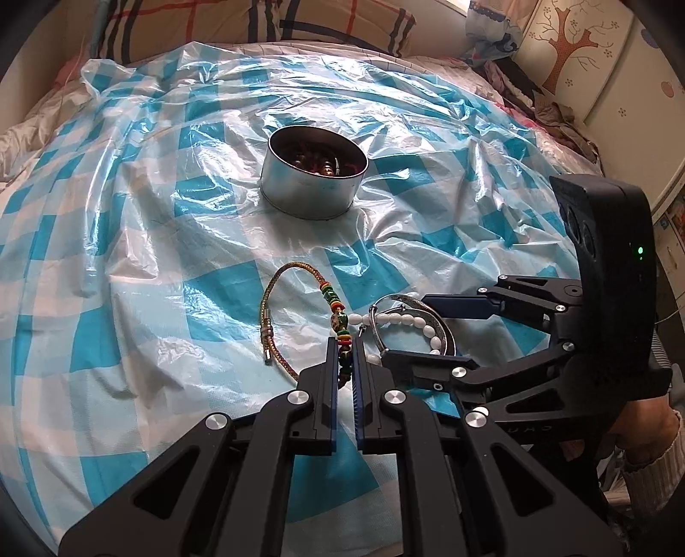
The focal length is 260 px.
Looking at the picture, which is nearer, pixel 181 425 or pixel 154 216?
pixel 181 425

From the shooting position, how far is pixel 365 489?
9.4cm

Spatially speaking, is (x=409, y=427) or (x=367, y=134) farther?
(x=367, y=134)

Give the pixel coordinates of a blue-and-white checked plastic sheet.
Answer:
(128, 239)

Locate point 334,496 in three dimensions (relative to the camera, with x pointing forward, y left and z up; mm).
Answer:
(91, 3, -100)

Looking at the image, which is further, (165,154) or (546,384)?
(165,154)

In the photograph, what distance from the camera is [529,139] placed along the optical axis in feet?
1.772

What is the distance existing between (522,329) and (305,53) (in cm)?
84.6

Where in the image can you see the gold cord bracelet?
[273, 300]

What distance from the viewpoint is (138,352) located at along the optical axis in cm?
11.0

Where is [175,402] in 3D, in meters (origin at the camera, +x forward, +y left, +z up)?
(0.099, 0.080, -0.060)

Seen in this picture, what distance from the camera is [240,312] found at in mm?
164

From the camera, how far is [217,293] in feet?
0.544

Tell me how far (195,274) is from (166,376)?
8.4 centimetres

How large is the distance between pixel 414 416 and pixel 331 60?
0.830m

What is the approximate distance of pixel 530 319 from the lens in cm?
14.0

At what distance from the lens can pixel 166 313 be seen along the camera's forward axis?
0.137m

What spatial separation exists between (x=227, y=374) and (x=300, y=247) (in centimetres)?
11.7

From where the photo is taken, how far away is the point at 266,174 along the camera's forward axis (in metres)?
0.222
